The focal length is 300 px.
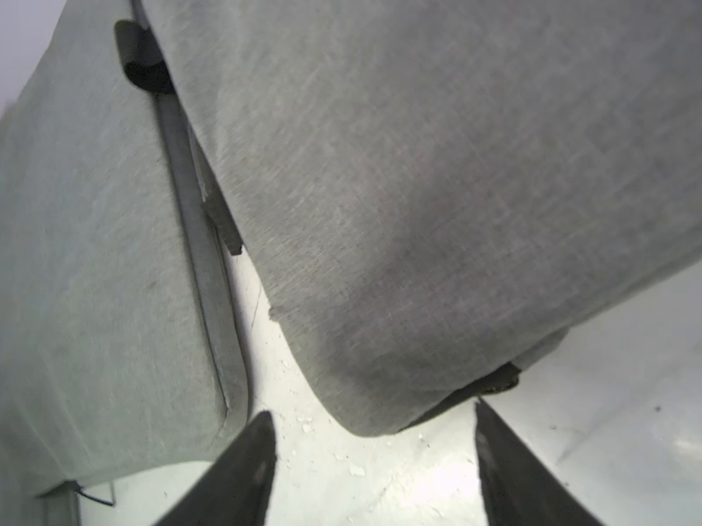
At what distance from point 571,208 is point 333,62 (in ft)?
0.345

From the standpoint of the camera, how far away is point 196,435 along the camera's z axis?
0.628 ft

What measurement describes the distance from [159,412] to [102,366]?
2.84 inches

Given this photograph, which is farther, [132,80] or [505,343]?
[132,80]

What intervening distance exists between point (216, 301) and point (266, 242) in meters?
0.077

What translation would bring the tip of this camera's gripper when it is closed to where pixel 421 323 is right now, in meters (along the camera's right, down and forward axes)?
(0.019, -0.029, 0.014)

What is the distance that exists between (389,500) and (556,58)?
18.6 cm

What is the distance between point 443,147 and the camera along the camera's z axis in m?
0.101

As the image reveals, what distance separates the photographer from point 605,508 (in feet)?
0.335

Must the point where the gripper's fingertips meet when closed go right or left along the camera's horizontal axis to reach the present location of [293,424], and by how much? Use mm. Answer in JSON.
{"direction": "left", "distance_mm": 43}

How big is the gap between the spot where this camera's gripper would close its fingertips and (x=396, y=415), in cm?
3.1

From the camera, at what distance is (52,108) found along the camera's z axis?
31.0 cm

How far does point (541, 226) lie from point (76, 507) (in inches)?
21.13

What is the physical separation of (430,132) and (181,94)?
17.0 cm

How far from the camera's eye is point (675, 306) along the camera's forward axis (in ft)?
0.304

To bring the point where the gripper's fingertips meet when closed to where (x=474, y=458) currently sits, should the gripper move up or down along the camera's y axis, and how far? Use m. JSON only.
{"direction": "down", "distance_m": 0.031}

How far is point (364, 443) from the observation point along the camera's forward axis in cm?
15.9

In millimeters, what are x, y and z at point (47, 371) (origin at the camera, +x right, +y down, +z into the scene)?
(-263, 88, 278)

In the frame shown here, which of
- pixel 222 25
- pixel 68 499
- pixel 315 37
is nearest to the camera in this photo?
pixel 315 37

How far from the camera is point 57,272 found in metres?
0.276

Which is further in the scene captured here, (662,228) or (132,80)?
(132,80)

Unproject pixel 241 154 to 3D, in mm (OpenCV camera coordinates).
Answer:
(-57, -54, 160)

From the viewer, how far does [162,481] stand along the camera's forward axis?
0.264 meters

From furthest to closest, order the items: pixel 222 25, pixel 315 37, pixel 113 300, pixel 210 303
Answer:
pixel 113 300
pixel 210 303
pixel 222 25
pixel 315 37

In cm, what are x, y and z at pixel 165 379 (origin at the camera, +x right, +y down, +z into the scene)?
(-12.1, 7.1, 20.4)

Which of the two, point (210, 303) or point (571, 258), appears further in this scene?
point (210, 303)

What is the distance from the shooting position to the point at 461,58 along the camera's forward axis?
0.095 m
